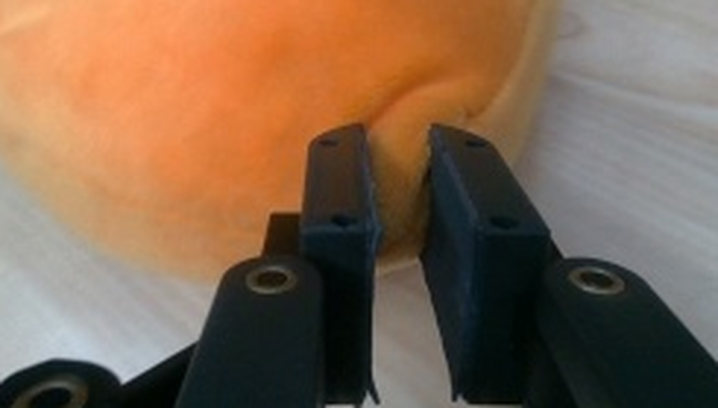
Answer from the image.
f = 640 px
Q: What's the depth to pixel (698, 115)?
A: About 7.2 inches.
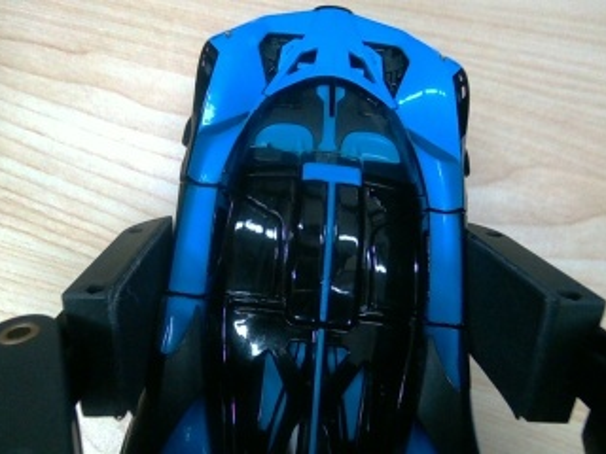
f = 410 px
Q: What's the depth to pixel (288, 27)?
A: About 3.6 inches.
